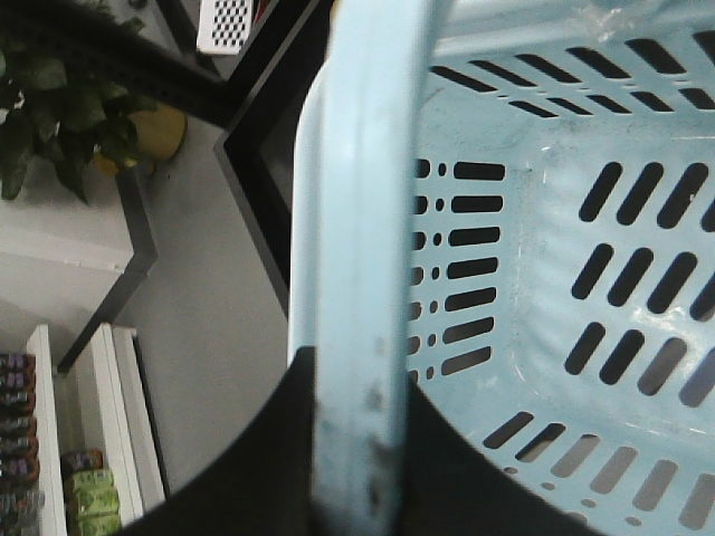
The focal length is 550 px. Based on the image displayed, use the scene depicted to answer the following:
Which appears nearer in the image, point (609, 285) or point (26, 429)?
point (609, 285)

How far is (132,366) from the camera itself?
7.699ft

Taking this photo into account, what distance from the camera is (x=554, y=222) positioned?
0.976ft

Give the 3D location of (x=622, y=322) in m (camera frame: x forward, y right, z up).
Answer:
(0.281, 0.138, -0.039)

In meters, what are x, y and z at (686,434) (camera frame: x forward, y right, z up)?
(0.262, 0.159, -0.089)

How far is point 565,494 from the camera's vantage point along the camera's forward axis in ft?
0.838

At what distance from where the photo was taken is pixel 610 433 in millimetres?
276

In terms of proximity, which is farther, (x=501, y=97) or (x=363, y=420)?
(x=501, y=97)

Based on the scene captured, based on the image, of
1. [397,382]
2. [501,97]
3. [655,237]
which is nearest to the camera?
[397,382]

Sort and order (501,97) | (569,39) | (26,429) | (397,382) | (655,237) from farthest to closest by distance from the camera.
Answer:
(26,429) → (655,237) → (501,97) → (569,39) → (397,382)

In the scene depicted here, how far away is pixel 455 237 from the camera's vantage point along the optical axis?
28.6cm

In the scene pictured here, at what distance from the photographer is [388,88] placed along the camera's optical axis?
0.255 ft

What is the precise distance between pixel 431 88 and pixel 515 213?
0.100 meters

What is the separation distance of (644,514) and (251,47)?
3.099 feet

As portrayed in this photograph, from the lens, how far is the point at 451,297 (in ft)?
0.954

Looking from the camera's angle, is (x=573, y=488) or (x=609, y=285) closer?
(x=573, y=488)

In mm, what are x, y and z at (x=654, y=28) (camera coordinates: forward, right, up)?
(158, 87, 61)

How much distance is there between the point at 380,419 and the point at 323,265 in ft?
0.077

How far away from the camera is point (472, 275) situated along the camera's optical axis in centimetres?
29.5

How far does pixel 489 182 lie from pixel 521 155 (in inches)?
0.94

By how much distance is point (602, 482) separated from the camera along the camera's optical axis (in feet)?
0.836

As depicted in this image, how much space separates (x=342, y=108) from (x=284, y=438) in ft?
0.155

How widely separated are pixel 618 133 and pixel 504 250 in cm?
8.0
